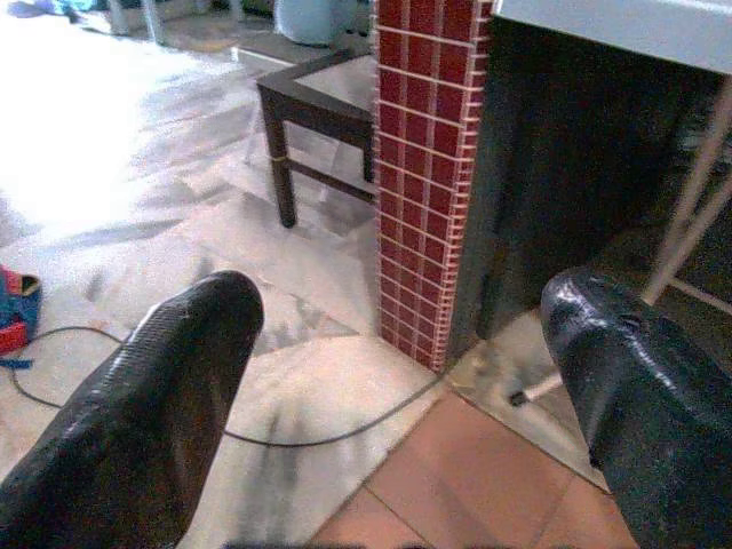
Quick one: the spot at column 87, row 329 or the spot at column 658, row 36, which is farther out from the camera? Return JSON.
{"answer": "spot at column 87, row 329"}
I wonder if the spot at column 422, row 39 is further away from the camera than the spot at column 700, row 174. Return JSON.
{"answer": false}
Looking at this photo, is the spot at column 663, row 17 farther from the camera than the spot at column 257, row 316? Return JSON.
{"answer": true}
